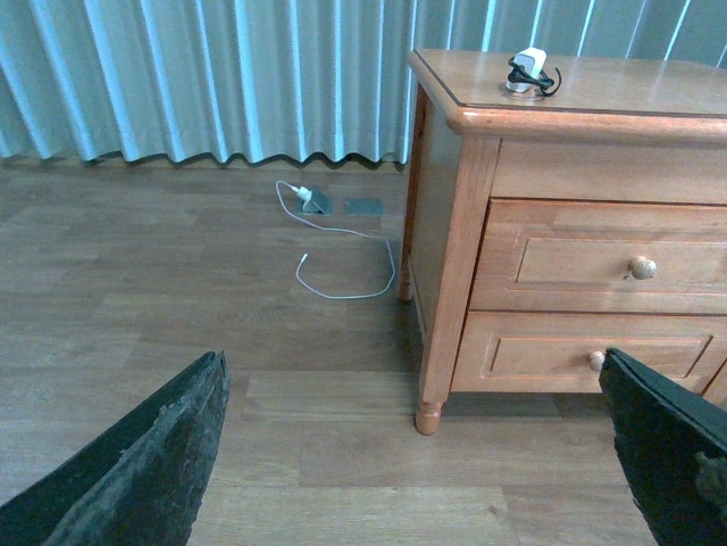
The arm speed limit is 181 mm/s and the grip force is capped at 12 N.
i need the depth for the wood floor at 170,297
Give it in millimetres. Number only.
999
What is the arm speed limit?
The arm speed limit is 181 mm/s.
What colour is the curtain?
Light blue
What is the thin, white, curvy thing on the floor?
It is a loose white cable.
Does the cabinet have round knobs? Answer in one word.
Yes
